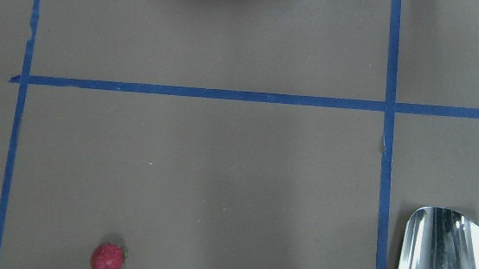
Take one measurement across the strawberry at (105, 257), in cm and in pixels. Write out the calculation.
Real size: about 3.0 cm
Opposite edges: (94, 252), (121, 266)
Size in the image = sqrt((121 - 94)^2 + (266 - 252)^2) = 30 px
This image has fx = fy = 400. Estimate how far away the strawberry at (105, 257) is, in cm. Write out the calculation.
Depth = focal length * real size / size in the image = 400 * 3.0 / 30 = 40.0 cm
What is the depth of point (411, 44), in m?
0.407
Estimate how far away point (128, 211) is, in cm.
41.7
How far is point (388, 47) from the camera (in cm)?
41.0
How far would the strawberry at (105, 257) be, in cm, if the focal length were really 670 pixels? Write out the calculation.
Depth = focal length * real size / size in the image = 670 * 3.0 / 30 = 67.0 cm
